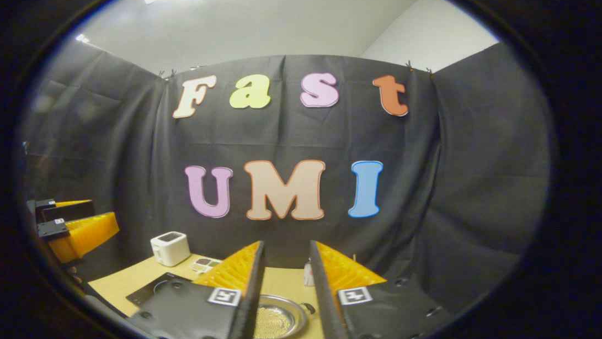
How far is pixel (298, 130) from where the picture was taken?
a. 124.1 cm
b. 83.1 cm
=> b
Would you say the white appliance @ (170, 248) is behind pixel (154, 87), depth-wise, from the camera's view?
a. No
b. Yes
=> a
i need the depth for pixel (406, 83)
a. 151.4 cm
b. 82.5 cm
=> b
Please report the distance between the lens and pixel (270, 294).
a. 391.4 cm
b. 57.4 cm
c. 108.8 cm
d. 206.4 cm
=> b
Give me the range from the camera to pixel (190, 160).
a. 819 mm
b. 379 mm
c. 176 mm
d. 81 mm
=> a
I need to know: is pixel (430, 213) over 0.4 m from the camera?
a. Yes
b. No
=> a
